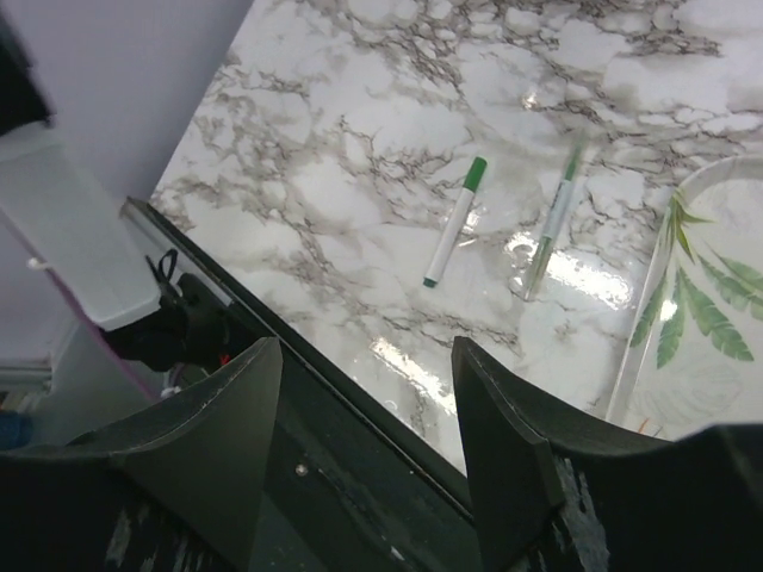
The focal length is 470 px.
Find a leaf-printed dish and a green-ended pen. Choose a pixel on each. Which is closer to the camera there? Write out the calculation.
Leaf-printed dish: at (689, 375), depth: about 31.3 cm
Green-ended pen: at (472, 179), depth: about 41.4 cm
Compare the depths: 31.3 < 41.4
Answer: leaf-printed dish
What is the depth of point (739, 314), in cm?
30.6
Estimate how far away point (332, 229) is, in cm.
48.9
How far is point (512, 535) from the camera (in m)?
0.08
